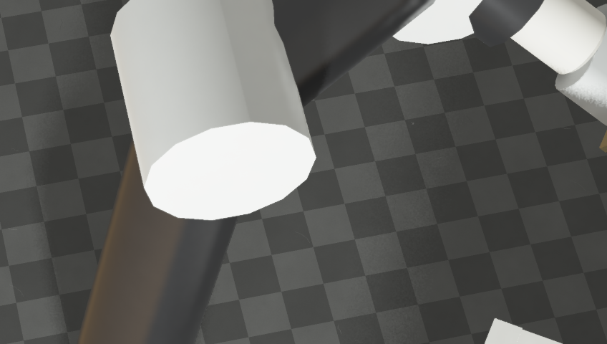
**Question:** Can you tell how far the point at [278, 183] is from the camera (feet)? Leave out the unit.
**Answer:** 4.1

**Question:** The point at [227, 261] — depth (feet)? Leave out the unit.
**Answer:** 5.9

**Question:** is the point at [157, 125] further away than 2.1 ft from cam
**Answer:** Yep.

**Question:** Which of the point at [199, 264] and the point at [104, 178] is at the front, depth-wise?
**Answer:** point at [199, 264]

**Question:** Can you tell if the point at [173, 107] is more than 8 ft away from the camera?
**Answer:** Nope.

